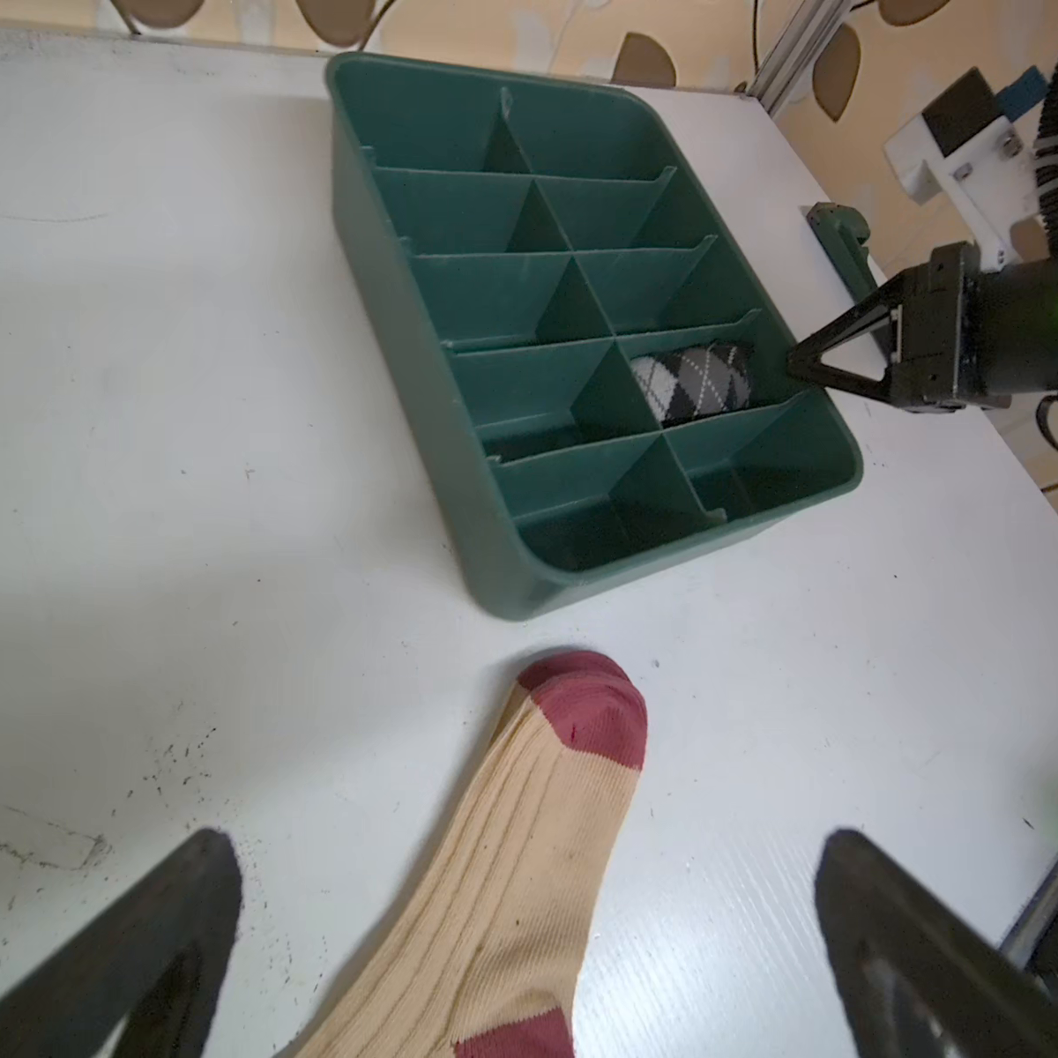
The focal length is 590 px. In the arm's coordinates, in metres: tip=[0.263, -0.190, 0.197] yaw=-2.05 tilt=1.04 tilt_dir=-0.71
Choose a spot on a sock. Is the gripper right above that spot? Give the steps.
Sock: at (464, 986)
Where the gripper would land: (362, 889)
Offset right in the image ≈ 0.043 m
Offset up in the image ≈ -0.032 m
Image right, in the arm's axes = (cos(yaw), sin(yaw)) = (cos(-2.05), sin(-2.05)) = (-0.461, -0.887)
Image up, in the arm's axes = (-sin(yaw), cos(yaw)) = (0.887, -0.461)
Move = offset right × image right + offset up × image up = 0.043 × (-0.461, -0.887) + (-0.032) × (0.887, -0.461) = (-0.048, -0.023) m
Target = tip + move = (0.263, -0.190) + (-0.048, -0.023) = (0.215, -0.213) m
Distance to move = √((-0.048)² + (-0.023)²) = 0.053 m
Lined up (within 0.02 m)? 0.053 ≥ 0.02, so no
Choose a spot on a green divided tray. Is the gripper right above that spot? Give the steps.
Green divided tray: at (540, 248)
Where the gripper would land: (362, 889)
Offset right in the image ≈ 0.055 m
Offset up in the image ≈ 0.313 m
Image right, in the arm's axes = (cos(yaw), sin(yaw)) = (cos(-2.05), sin(-2.05)) = (-0.461, -0.887)
Image up, in the arm's axes = (-sin(yaw), cos(yaw)) = (0.887, -0.461)
Move = offset right × image right + offset up × image up = 0.055 × (-0.461, -0.887) + 0.313 × (0.887, -0.461) = (0.252, -0.193) m
Target = tip + move = (0.263, -0.190) + (0.252, -0.193) = (0.515, -0.383) m
Distance to move = √(0.252² + (-0.193)²) = 0.317 m
Lined up (within 0.02 m)? 0.317 ≥ 0.02, so no
